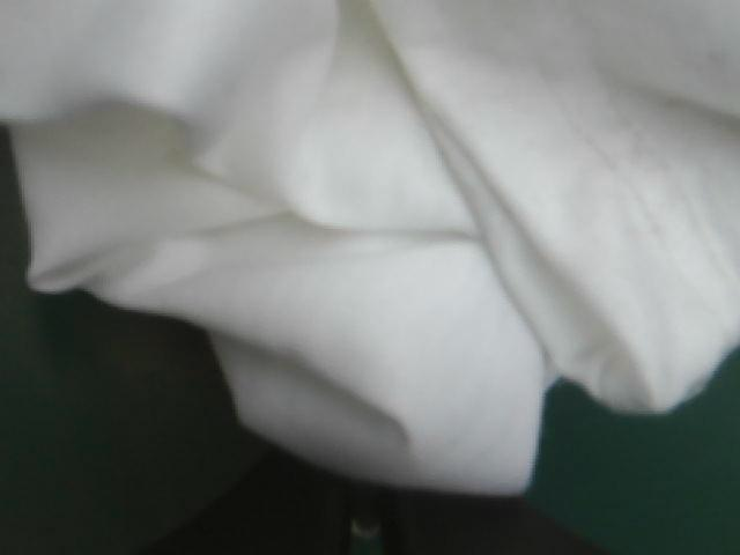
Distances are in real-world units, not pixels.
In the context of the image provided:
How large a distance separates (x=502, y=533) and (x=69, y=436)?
0.285 ft

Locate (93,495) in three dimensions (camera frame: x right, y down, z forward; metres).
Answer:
(-0.054, 0.049, 0.115)

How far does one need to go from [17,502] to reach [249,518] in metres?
0.075

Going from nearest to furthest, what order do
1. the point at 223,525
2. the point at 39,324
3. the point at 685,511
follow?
1. the point at 223,525
2. the point at 39,324
3. the point at 685,511

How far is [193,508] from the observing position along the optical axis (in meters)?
0.119

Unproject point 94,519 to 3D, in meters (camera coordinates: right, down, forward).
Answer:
(-0.055, 0.055, 0.117)

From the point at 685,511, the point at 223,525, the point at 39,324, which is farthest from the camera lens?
the point at 685,511

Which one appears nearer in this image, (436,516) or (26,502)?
(436,516)

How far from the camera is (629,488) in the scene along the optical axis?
13.5 centimetres

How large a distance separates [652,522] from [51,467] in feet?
0.442

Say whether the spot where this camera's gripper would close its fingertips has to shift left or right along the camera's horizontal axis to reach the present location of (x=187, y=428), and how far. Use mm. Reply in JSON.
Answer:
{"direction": "left", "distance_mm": 37}

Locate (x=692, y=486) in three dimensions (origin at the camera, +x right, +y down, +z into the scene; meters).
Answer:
(0.078, 0.057, 0.138)

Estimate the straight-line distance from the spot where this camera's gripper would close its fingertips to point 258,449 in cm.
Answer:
2.5

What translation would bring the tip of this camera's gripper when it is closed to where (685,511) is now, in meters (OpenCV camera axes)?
(0.076, 0.032, 0.019)

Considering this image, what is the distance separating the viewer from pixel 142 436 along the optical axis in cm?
11.3

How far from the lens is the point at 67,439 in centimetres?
11.1

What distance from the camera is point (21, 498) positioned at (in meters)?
0.112

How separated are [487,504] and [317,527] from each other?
0.020 metres

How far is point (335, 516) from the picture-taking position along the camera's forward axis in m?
0.067

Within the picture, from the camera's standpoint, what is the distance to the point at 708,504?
0.459 feet

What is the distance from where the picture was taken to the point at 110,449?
0.371 feet

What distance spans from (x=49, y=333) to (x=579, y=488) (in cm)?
11.8

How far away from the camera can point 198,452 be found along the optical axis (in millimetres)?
116

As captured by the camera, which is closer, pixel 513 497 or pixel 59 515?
pixel 513 497
